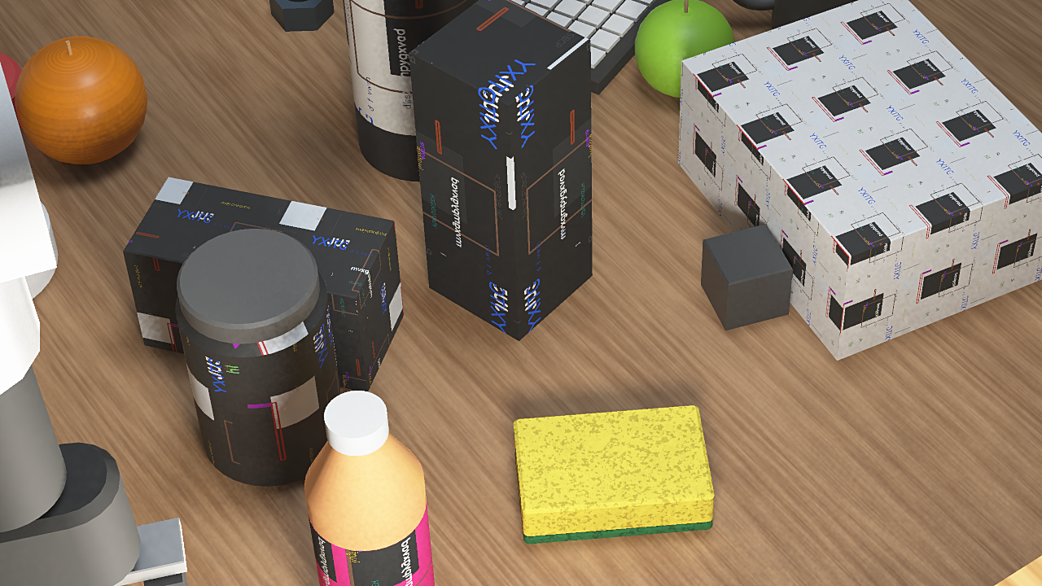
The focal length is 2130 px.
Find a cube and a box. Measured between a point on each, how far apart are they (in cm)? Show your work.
Cube: pixel (746, 277), depth ≈ 124.9 cm
Box: pixel (505, 162), depth ≈ 117.3 cm
Difference across the image ≈ 15.4 cm
Depth difference = 124.9 - 117.3 = 7.6 cm
Distance = sqrt(difference across the image^2 + depth difference^2) = sqrt(15.4^2 + 7.6^2) = 17.2 cm
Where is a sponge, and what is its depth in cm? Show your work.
Pixel: (613, 474)
Edge pixels: (517, 482), (708, 466)
Apparent size = sqrt((708 - 517)^2 + (482 - 466)^2) = 192 px
Physical size ≈ 10.5 cm
Distance = focal length * physical size / apparent size = 2130 * 10.5 / 192 = 116.5 cm
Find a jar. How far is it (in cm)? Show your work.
Pixel: (257, 353)
Edge pixels: (236, 230), (289, 483)
Apparent size = sqrt((289 - 236)^2 + (483 - 230)^2) = 258 px
Physical size ≈ 14.8 cm
Distance = focal length * physical size / apparent size = 2130 * 14.8 / 258 = 122.2 cm
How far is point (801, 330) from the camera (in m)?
1.274
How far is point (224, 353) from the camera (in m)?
1.119
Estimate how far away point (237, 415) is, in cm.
115.3
